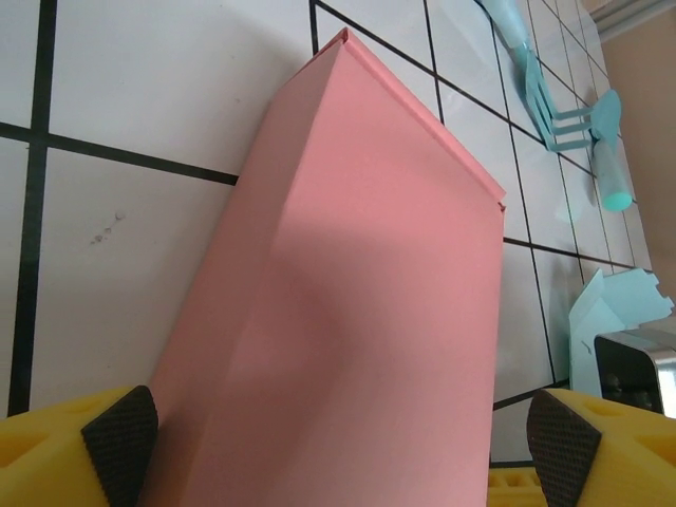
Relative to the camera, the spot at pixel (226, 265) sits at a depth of 11.5 centimeters.
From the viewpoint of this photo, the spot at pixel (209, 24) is 15.2 centimeters away.
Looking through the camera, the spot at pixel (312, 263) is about 10.6 centimeters away.
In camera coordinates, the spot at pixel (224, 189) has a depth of 14.3 centimeters.
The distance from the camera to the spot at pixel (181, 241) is 12.9 centimeters.
